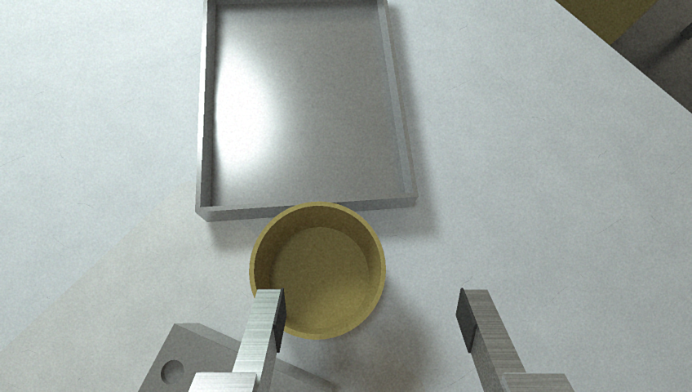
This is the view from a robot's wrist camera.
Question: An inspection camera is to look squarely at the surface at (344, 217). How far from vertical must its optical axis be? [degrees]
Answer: 88°

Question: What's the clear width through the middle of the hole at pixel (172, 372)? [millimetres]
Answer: 21mm

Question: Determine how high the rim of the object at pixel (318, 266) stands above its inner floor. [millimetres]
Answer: 79mm

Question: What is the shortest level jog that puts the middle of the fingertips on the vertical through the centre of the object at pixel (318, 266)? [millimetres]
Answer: 50mm

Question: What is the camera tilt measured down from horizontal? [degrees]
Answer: 71°

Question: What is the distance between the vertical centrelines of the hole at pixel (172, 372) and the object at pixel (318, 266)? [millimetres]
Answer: 160mm

